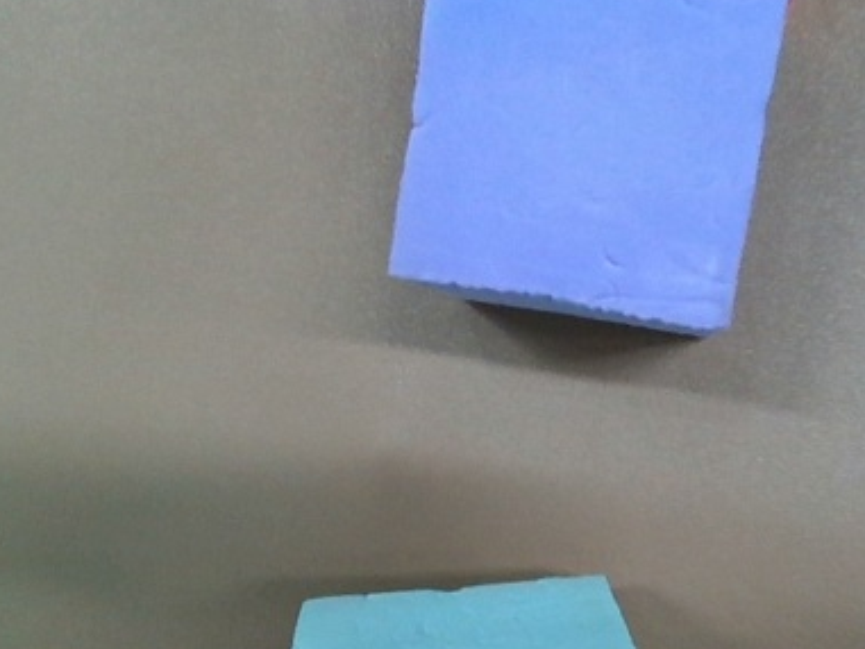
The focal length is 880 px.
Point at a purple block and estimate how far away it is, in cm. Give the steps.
Location: (598, 60)
Endpoints: (416, 96), (761, 139)
Span in the image = √((761 − 416)² + (139 − 96)²) = 348 px
Actual span ≈ 5.8 cm
Distance from the camera = focal length × actual span ÷ span in the image = 880 × 5.8 ÷ 348 = 14.7 cm
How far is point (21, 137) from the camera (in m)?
0.216
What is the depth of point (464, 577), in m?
0.214
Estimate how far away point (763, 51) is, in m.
0.140
